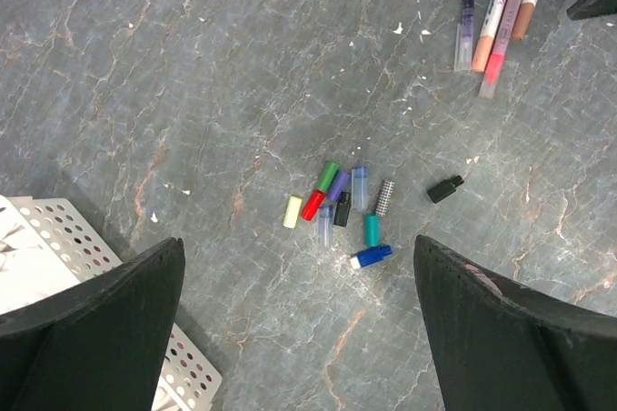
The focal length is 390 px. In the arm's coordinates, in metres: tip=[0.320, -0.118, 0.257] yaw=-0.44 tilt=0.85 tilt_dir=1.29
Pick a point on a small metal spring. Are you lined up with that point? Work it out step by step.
Small metal spring: pixel (385, 192)
Where the gripper would land, going straight down: (341, 202)
Offset right in the image ≈ 0.042 m
Offset up in the image ≈ 0.010 m
Image right, in the arm's axes = (cos(yaw), sin(yaw)) = (cos(-0.44), sin(-0.44)) = (0.905, -0.426)
Image up, in the arm's axes = (-sin(yaw), cos(yaw)) = (0.426, 0.905)
Move = offset right × image right + offset up × image up = 0.042 × (0.905, -0.426) + 0.010 × (0.426, 0.905) = (0.042, -0.009) m
Goal = tip + move = (0.320, -0.118) + (0.042, -0.009) = (0.362, -0.127) m
Distance to move = √(0.042² + (-0.009)²) = 0.043 m
Lined up (within 0.02 m)? 0.043 ≥ 0.02, so no
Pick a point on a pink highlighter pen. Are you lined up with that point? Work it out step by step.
Pink highlighter pen: pixel (503, 40)
Where the gripper would land, going straight down: (341, 202)
Offset right in the image ≈ 0.147 m
Offset up in the image ≈ 0.148 m
Image right, in the arm's axes = (cos(yaw), sin(yaw)) = (cos(-0.44), sin(-0.44)) = (0.905, -0.426)
Image up, in the arm's axes = (-sin(yaw), cos(yaw)) = (0.426, 0.905)
Move = offset right × image right + offset up × image up = 0.147 × (0.905, -0.426) + 0.148 × (0.426, 0.905) = (0.196, 0.071) m
Goal = tip + move = (0.320, -0.118) + (0.196, 0.071) = (0.516, -0.047) m
Distance to move = √(0.196² + 0.071²) = 0.208 m
Lined up (within 0.02 m)? 0.208 ≥ 0.02, so no
